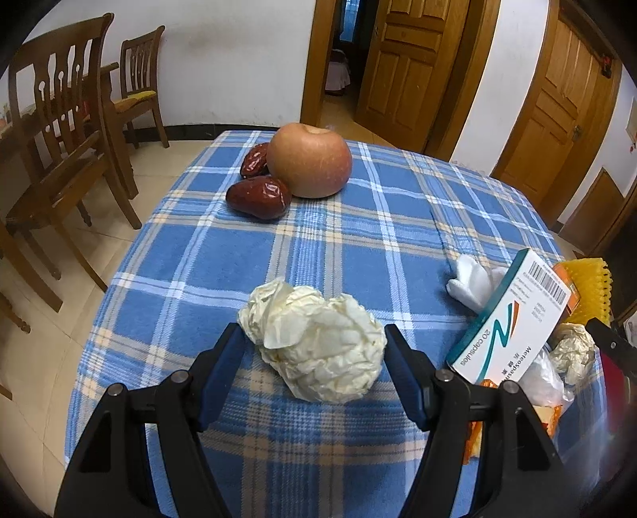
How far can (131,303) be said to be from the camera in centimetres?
13.1

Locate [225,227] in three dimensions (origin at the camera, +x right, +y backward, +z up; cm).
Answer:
(-7.2, -18.4, 2.9)

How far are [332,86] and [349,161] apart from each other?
3178mm

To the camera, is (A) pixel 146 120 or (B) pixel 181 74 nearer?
(B) pixel 181 74

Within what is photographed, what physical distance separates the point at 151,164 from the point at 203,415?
173.8 cm

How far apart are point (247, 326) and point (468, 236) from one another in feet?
0.742

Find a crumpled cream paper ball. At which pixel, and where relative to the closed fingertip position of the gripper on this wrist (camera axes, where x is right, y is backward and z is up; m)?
(319, 342), offset (0.002, 0.033, 0.002)

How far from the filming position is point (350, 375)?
3.74 inches

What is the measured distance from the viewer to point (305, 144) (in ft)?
0.579

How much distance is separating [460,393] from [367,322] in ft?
0.167

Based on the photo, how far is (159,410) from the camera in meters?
0.053

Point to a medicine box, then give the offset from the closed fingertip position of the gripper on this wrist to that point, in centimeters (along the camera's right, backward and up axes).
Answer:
[514, 314], offset (11.8, 2.3, 0.5)

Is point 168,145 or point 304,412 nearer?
point 304,412

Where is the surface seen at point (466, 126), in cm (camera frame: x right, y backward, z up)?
(92.2, -111.4, 83.6)

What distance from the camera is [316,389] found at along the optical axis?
0.097 metres

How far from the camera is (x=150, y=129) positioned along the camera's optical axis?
4.397 ft

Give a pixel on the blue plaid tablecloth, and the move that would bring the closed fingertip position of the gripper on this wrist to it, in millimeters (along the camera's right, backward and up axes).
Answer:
(357, 222), offset (36, -76, 70)

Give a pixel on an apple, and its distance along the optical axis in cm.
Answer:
(309,159), 17.9 cm

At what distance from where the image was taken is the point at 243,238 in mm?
179

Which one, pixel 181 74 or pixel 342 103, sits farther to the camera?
pixel 342 103

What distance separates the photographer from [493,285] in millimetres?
141
